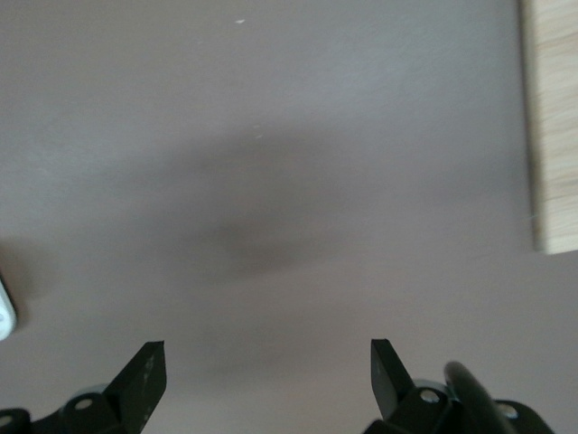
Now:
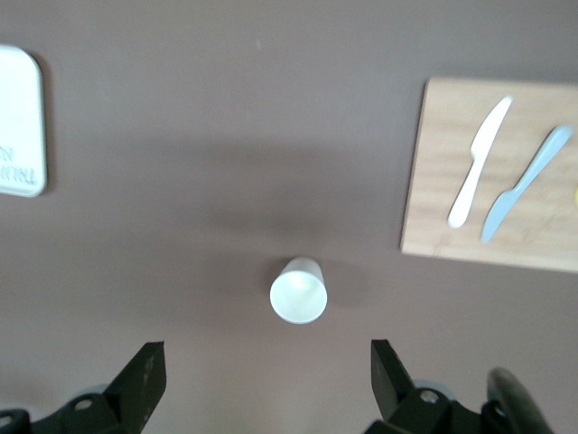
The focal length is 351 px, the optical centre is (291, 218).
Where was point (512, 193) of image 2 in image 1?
out of view
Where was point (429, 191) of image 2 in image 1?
[571, 153]
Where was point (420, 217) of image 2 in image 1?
[567, 194]
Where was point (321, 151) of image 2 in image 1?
[385, 151]
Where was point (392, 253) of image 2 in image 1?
[532, 260]
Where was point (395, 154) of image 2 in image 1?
[500, 117]
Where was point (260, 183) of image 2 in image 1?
[310, 226]
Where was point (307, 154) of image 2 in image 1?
[366, 162]
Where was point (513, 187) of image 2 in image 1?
out of view
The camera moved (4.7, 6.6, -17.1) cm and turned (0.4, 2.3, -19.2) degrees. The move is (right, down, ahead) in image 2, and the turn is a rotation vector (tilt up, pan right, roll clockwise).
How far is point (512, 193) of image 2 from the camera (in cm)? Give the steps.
Same point in image 1: out of view, so can't triangulate
Depth by eye ~ 47.3 cm
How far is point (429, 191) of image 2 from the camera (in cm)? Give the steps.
Same point in image 1: (571, 153)
Lens distortion: small
With the camera's turn undone = (571, 153) rotated by (-0.4, -2.3, 19.2) degrees = (554, 248)
Parallax in x = 554 - 429 = 125 px
Pixels from centre = 554 - 291 = 263 px
Depth = (focal length * move right - pixels from centre * move ahead) / parallax = (351 * 4.7 - 263 * (-17.1)) / 125 = (1649.7 - (-4497.3)) / 125 = 6147 / 125 = 49.2 cm
